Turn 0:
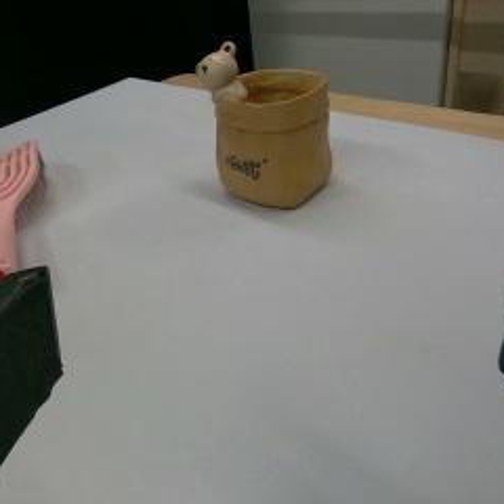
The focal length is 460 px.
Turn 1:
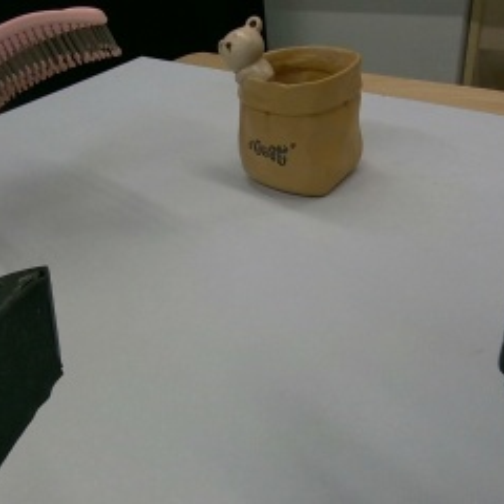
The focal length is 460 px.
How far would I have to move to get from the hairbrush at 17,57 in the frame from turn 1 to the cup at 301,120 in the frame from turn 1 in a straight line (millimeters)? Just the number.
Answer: 172
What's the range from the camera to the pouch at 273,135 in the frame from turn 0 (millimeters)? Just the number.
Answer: 289
